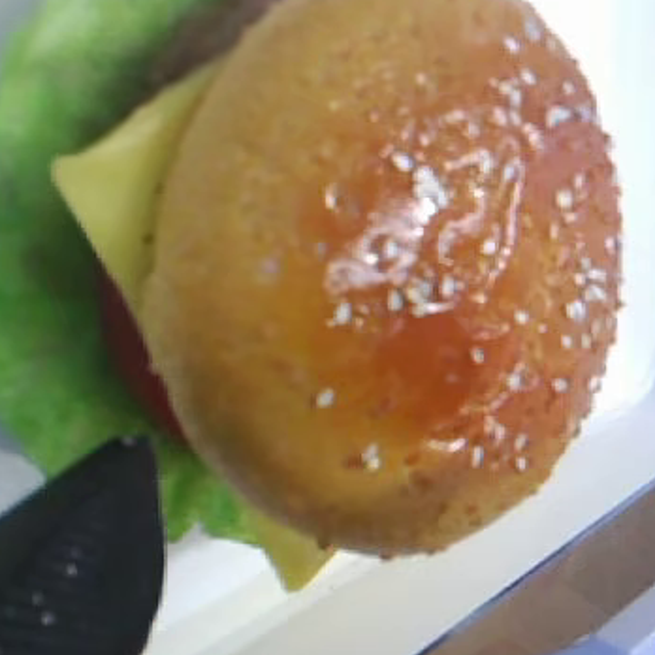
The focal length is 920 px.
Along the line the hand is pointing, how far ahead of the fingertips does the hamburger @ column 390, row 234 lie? 0.013 m.
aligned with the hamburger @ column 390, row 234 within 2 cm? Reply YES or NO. NO.
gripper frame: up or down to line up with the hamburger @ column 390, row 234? Up.
